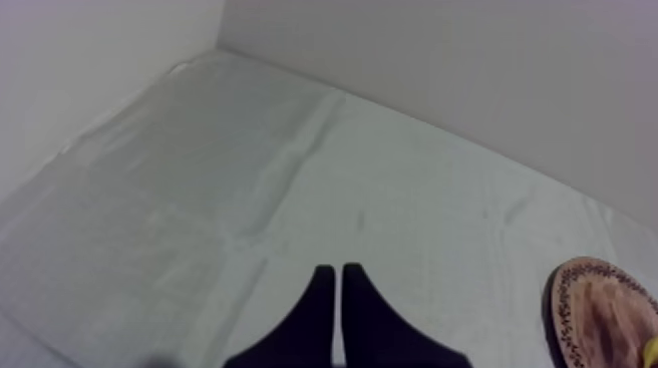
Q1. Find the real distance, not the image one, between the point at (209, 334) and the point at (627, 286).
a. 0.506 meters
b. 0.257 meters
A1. a

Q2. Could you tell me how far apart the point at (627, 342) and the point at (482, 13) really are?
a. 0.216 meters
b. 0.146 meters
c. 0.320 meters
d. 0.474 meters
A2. d

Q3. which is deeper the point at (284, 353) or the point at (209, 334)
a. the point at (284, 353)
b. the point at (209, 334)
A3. b

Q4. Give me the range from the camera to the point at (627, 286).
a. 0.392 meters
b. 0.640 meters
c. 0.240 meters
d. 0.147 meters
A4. a

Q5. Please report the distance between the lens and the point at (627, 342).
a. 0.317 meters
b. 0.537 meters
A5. a

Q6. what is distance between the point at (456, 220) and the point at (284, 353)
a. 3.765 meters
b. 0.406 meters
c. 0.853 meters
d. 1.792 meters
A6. b

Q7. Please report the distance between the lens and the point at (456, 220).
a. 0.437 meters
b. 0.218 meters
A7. a

